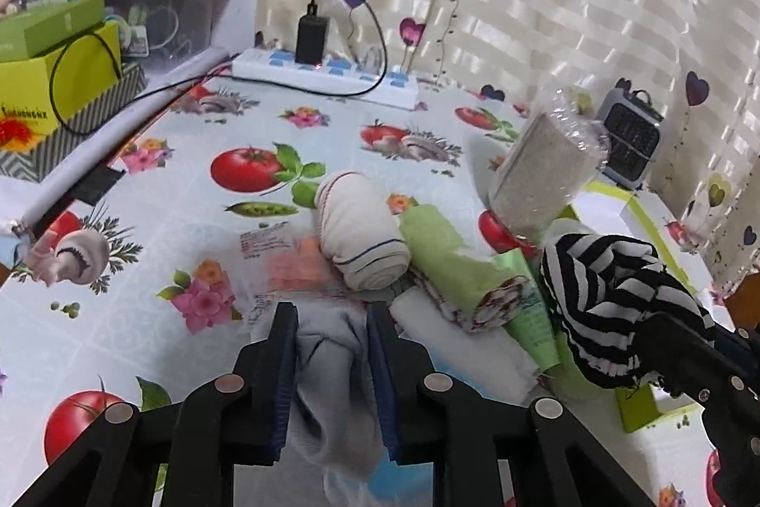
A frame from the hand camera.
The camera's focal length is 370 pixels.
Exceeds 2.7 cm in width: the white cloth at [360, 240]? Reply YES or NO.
YES

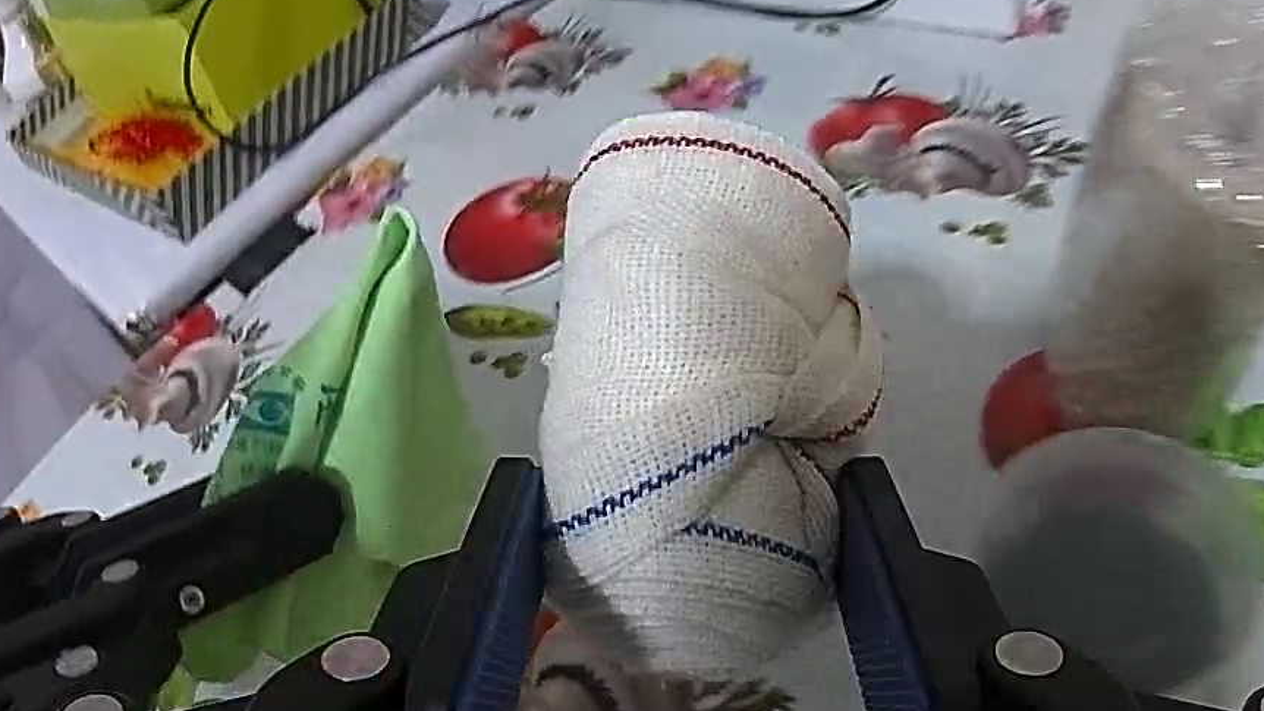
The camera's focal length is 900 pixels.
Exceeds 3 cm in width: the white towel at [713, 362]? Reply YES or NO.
YES

